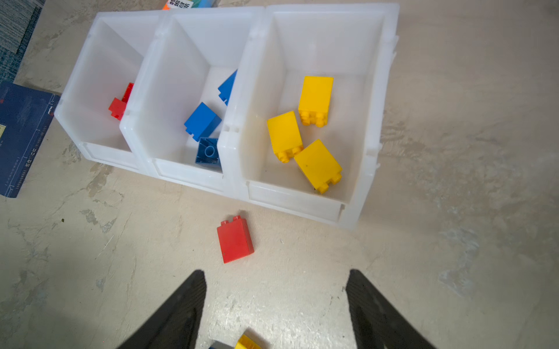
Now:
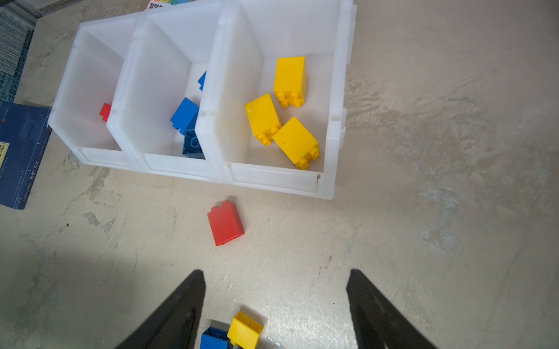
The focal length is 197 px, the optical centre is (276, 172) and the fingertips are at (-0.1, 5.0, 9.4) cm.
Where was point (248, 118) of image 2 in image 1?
[269, 134]
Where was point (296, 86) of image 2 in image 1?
[323, 107]
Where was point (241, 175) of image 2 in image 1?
[258, 194]
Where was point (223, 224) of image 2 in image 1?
[233, 240]
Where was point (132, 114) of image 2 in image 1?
[147, 116]
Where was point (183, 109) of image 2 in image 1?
[199, 114]
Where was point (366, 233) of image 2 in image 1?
[382, 267]
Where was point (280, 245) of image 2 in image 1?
[291, 269]
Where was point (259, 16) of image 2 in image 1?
[291, 31]
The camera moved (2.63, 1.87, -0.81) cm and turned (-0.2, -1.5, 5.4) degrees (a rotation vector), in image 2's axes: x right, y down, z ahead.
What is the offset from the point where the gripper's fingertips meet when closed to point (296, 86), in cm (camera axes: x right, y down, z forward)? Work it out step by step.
In image 1: (323, 107)
Lens distortion: small
Corrected for the turn = (323, 107) rotated by (0.2, 1.5, -5.4) degrees = (322, 101)
Parallax in x = 322 - 296 = 26 px
Pixels from centre = 322 - 276 = 46 px
Depth = (focal length * move right - pixels from centre * move ahead) / parallax = (197 * 2.63 - 46 * (-0.81)) / 26 = (518.11 - (-37.26)) / 26 = 555.37 / 26 = 21.4 cm
Right of the camera ≈ 2.1 cm
Down from the camera ≈ -8.7 cm
From the fingertips = (right, down, depth) - fingertips = (2.1, -8.7, 21.4) - (-0.1, 5.0, 9.4) = (2.2, -13.7, 12.0) cm
Would the fingertips close on that exact spot? no
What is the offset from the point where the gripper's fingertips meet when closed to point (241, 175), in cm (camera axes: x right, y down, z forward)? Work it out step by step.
In image 1: (258, 194)
Lens distortion: small
Corrected for the turn = (258, 194) rotated by (0.2, 1.5, -5.4) degrees = (265, 195)
Parallax in x = 265 - 241 = 24 px
Pixels from centre = 265 - 276 = -11 px
Depth = (focal length * move right - pixels from centre * move ahead) / parallax = (197 * 2.63 - (-11) * (-0.81)) / 24 = (518.11 - 8.91) / 24 = 509.2 / 24 = 21.2 cm
Right of the camera = (x - centre x) * depth / focal length = (241 - 276) * 21.2 / 197 = -3.8 cm
Down from the camera = (y - centre y) * depth / focal length = (175 - 172) * 21.2 / 197 = 0.3 cm
From the fingertips = (right, down, depth) - fingertips = (-3.8, 0.3, 21.2) - (-0.1, 5.0, 9.4) = (-3.7, -4.7, 11.8) cm
Would the fingertips close on that exact spot? no
